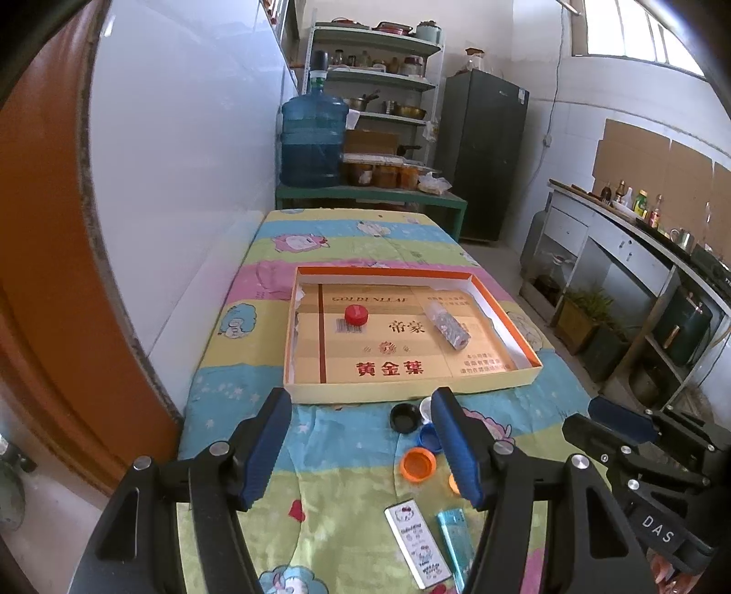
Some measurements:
Where along the depth axis is the silvery patterned lighter at pixel (x=448, y=327), counting from the camera, in mm? Answer: about 355mm
Compute the depth of the orange cap at pixel (x=418, y=464) in camera coordinates. Measure in mm. Answer: about 221mm
Tell me if the teal lighter at pixel (x=455, y=535) is beyond 90mm from the camera. Reply YES or NO. Answer: YES
What is the distance between the camera and the spot at (x=151, y=322), in mm? Answer: about 195mm
camera-to-red cap at pixel (x=357, y=314) minus camera-to-white lighter at pixel (x=418, y=546), in mm? Answer: about 201mm
Distance from camera: which is greater, the white tiled wall at pixel (x=183, y=183) or the spot at (x=197, y=467)? Answer: the white tiled wall at pixel (x=183, y=183)
